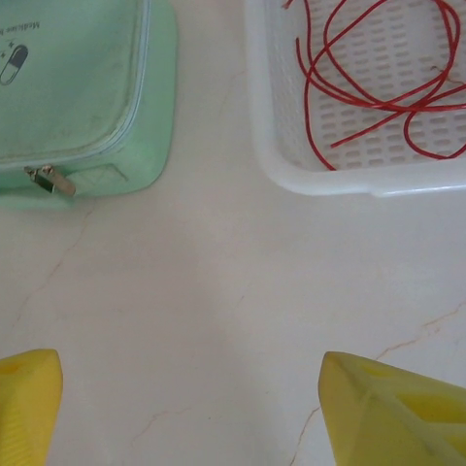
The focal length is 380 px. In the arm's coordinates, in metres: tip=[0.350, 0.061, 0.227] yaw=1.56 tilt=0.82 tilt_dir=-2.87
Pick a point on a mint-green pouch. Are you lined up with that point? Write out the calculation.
Mint-green pouch: pixel (39, 101)
Going straight down, the gripper lands at: (269, 361)
Gap right in the image ≈ -0.167 m
Gap up in the image ≈ 0.202 m
Image right, in the arm's axes = (cos(yaw), sin(yaw)) = (cos(1.56), sin(1.56)) = (0.011, 1.000)
Image up, in the arm's axes = (-sin(yaw), cos(yaw)) = (-1.000, 0.011)
Move = gap right × image right + gap up × image up = -0.167 × (0.011, 1.000) + 0.202 × (-1.000, 0.011) = (-0.204, -0.165) m
New position = tip + move = (0.350, 0.061) + (-0.204, -0.165) = (0.146, -0.104) m
Length of the move = √((-0.204)² + (-0.165)²) = 0.262 m
Lined up (within 0.02 m)? 0.262 ≥ 0.02, so no
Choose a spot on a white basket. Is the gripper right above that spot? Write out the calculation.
White basket: pixel (391, 52)
Going straight down, the gripper lands at: (269, 361)
Gap right in the image ≈ 0.117 m
Gap up in the image ≈ 0.247 m
Image right, in the arm's axes = (cos(yaw), sin(yaw)) = (cos(1.56), sin(1.56)) = (0.011, 1.000)
Image up, in the arm's axes = (-sin(yaw), cos(yaw)) = (-1.000, 0.011)
Move = gap right × image right + gap up × image up = 0.117 × (0.011, 1.000) + 0.247 × (-1.000, 0.011) = (-0.246, 0.120) m
New position = tip + move = (0.350, 0.061) + (-0.246, 0.120) = (0.104, 0.181) m
Length of the move = √((-0.246)² + 0.120²) = 0.274 m
Lined up (within 0.02 m)? 0.274 ≥ 0.02, so no
